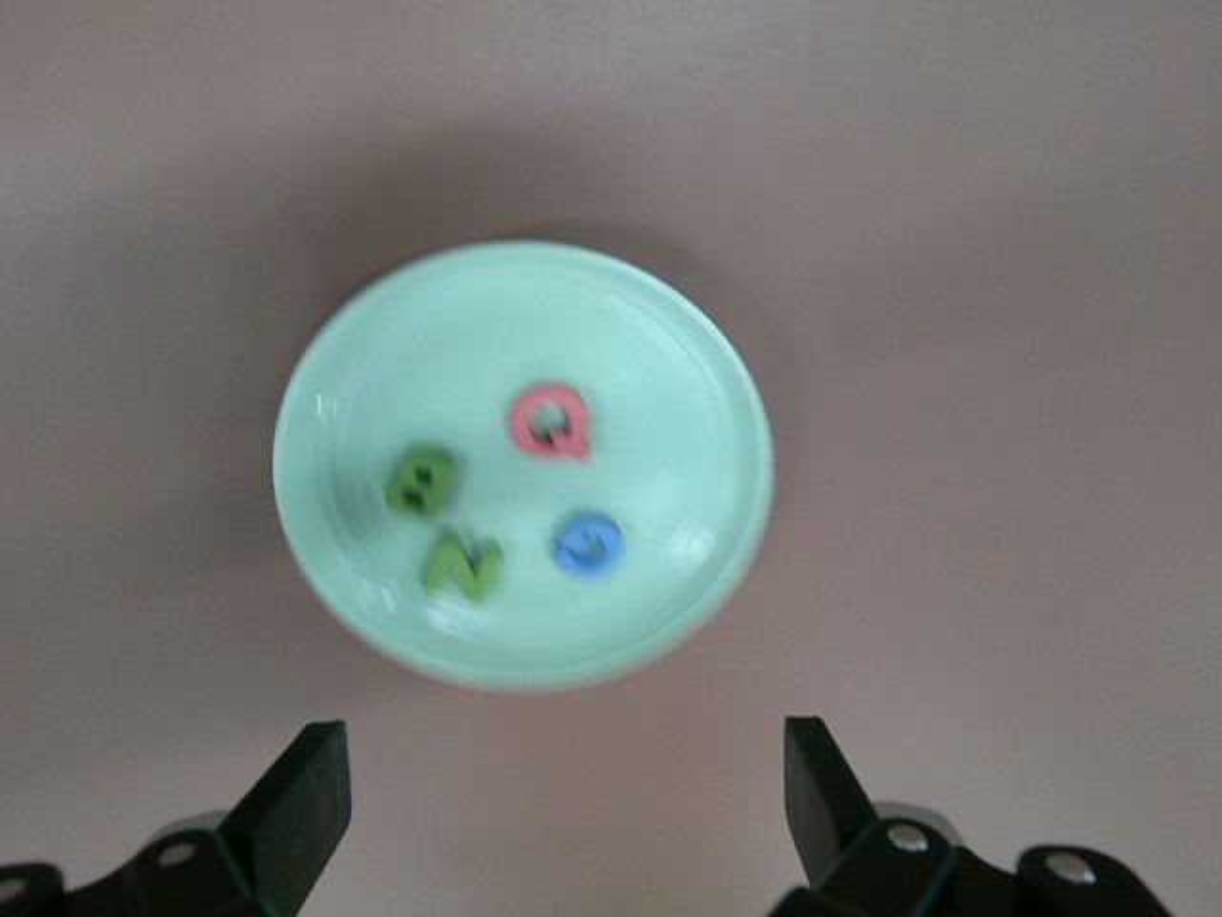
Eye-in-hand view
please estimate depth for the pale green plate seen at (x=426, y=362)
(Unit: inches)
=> 11.6
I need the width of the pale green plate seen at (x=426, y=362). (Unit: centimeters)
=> 19.6
